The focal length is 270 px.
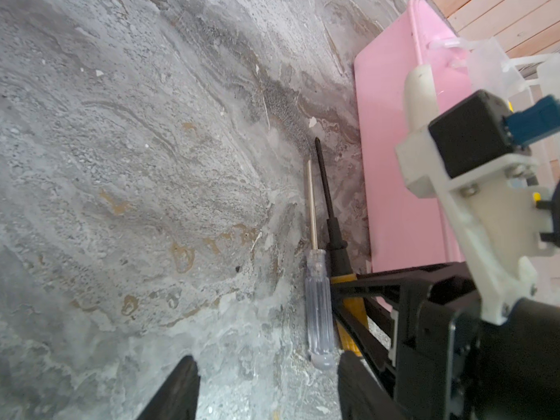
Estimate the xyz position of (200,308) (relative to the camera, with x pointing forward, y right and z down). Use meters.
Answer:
(0.152, -0.045, 0.052)

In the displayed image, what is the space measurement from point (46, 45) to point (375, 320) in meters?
0.25

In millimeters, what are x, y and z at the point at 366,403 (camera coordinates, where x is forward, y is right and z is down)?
(70, 22, 46)

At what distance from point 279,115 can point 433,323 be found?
168mm

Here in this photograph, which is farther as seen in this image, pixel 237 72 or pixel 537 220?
pixel 237 72

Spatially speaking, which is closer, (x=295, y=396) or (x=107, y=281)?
(x=107, y=281)

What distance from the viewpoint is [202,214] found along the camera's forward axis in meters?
0.16

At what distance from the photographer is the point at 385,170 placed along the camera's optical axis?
247mm

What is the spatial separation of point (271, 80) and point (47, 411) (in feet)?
0.74

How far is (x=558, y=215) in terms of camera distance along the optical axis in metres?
0.12

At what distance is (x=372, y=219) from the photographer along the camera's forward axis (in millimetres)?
255

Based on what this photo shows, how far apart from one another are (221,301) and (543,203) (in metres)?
0.16

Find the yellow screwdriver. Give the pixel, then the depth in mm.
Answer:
(333,230), 219 mm

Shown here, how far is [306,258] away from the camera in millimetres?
207

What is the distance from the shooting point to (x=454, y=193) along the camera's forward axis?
0.13 metres

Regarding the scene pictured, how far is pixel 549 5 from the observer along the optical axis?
0.57 metres

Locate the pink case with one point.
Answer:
[392,129]

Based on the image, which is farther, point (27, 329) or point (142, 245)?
point (142, 245)

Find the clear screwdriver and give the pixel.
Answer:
(318,310)

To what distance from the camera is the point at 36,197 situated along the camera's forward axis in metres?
0.12
